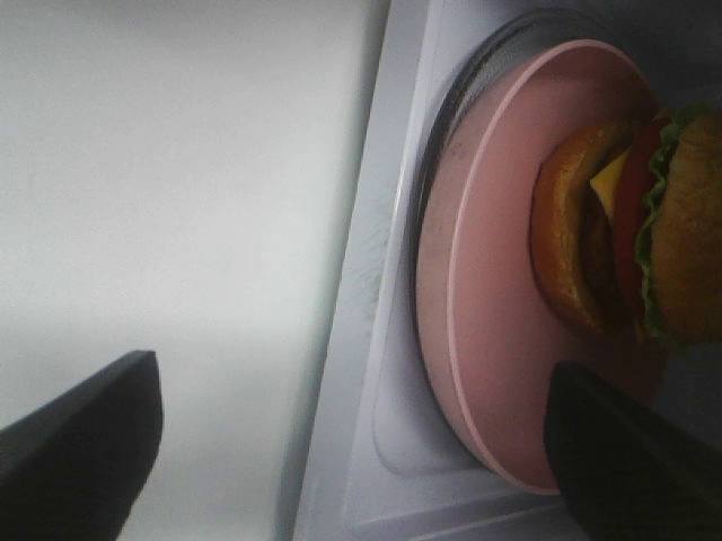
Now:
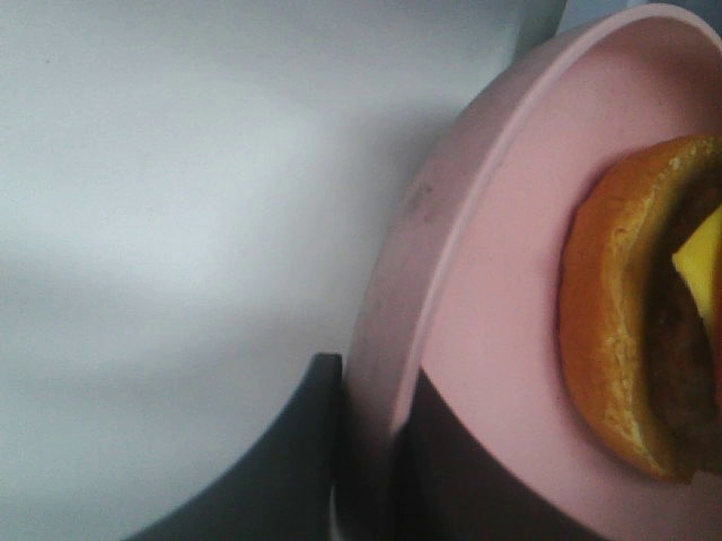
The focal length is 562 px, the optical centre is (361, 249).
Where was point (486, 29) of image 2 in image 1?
[331, 46]
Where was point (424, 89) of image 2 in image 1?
[283, 106]
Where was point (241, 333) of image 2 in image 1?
[154, 336]
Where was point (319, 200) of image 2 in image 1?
[204, 214]
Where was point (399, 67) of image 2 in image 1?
[256, 91]
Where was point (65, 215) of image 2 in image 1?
out of view
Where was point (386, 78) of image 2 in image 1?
[245, 103]
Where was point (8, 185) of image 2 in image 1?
out of view
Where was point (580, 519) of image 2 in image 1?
on the gripper
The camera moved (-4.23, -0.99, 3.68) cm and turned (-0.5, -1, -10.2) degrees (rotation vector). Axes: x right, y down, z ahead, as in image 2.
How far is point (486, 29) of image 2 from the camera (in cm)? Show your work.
Match in image 1: (331, 46)
Lens distortion: small
Without the rotation = (331, 46) rotated by (0.5, 1, 10.2) degrees = (378, 39)
Shift in x = 378 − 486 = -108 px
Pixels from centre = 378 − 361 = 17 px
Depth = (focal length × move right − pixels from centre × move ahead) ÷ shift = (562 × (-4.23) − 17 × 3.68) ÷ (-108) = (-2377.26 − 62.56) ÷ (-108) = -2439.82 ÷ (-108) = 22.6 cm
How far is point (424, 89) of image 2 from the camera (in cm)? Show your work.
Match in image 1: (283, 106)
Lens distortion: small
Without the rotation = (283, 106) rotated by (0.5, 1, 10.2) degrees = (320, 90)
Shift in x = 320 − 424 = -104 px
Pixels from centre = 320 − 361 = -41 px
Depth = (focal length × move right − pixels from centre × move ahead) ÷ shift = (562 × (-4.23) − (-41) × 3.68) ÷ (-104) = (-2377.26 − (-150.88)) ÷ (-104) = -2226.38 ÷ (-104) = 21.4 cm
